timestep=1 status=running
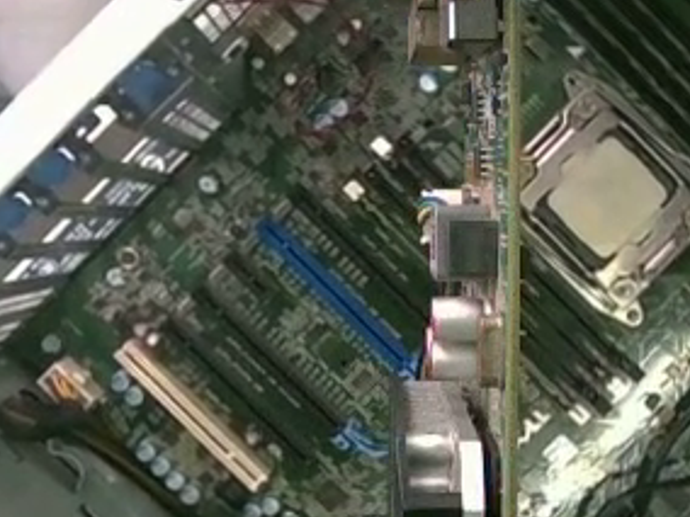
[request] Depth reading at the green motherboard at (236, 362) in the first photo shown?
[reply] 0.433 meters or so.
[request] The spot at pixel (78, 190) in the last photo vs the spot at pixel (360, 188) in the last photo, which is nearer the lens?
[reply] The spot at pixel (78, 190) in the last photo is closer to the camera.
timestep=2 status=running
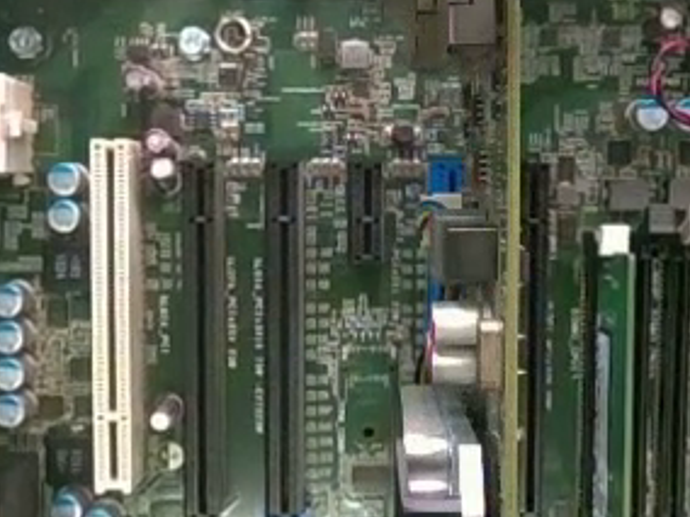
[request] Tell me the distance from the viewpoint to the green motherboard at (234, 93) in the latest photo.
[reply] Maybe 0.243 meters.
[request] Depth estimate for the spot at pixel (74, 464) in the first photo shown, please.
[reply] Roughly 0.400 meters.
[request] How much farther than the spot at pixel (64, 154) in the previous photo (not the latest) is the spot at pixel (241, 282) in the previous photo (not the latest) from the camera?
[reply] I'd say 0.114 meters.
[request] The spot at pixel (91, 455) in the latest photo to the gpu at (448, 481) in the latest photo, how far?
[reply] Approximately 0.143 meters.
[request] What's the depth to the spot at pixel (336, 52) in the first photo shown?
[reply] Around 0.426 meters.
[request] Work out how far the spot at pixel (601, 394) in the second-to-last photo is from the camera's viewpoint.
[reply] Around 0.428 meters.
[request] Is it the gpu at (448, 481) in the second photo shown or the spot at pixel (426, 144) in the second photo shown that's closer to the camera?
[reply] The gpu at (448, 481) in the second photo shown, by the look of it.
